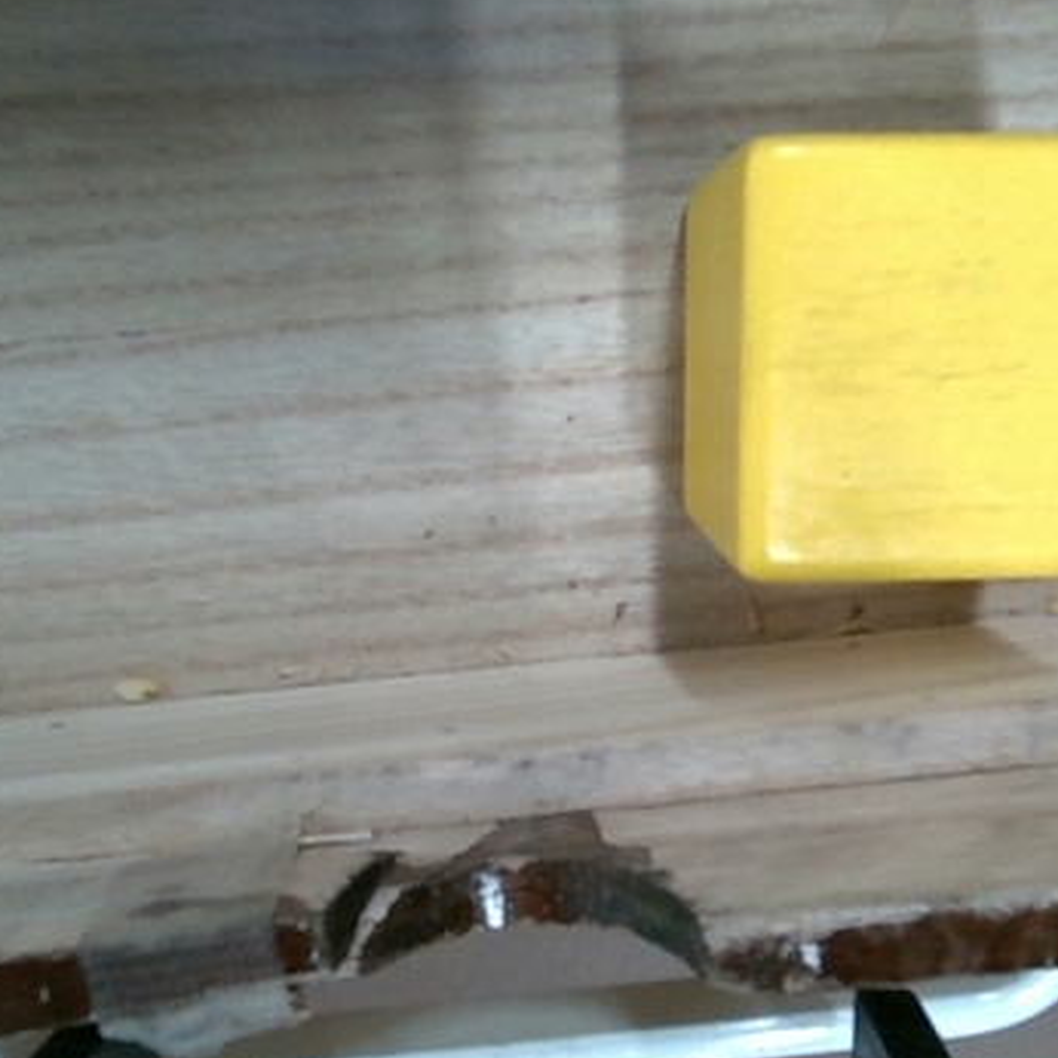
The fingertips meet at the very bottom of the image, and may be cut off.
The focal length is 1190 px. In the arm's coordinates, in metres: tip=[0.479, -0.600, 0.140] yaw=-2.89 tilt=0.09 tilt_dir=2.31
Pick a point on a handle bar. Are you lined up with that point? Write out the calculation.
Handle bar: pixel (507, 1050)
Spot straight below the gripper: (508, 900)
Offset right in the image ≈ 0.000 m
Offset up in the image ≈ -0.016 m
Image right, in the arm's axes = (cos(yaw), sin(yaw)) = (cos(-2.89), sin(-2.89)) = (-0.969, -0.249)
Image up, in the arm's axes = (-sin(yaw), cos(yaw)) = (0.249, -0.969)
Move = offset right × image right + offset up × image up = 0.000 × (-0.969, -0.249) + (-0.016) × (0.249, -0.969) = (-0.004, 0.016) m
Goal = tip + move = (0.479, -0.600) + (-0.004, 0.016) = (0.475, -0.584) m
Length of the move = √((-0.004)² + 0.016²) = 0.016 m
Lined up (within 0.02 m)? 0.016 < 0.02, so yes
